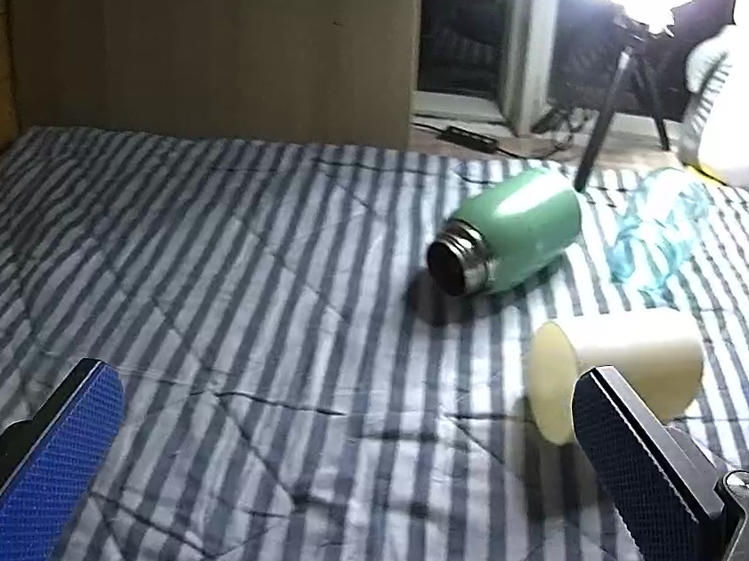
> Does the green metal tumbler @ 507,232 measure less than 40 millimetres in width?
No.
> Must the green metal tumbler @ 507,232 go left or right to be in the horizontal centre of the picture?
left
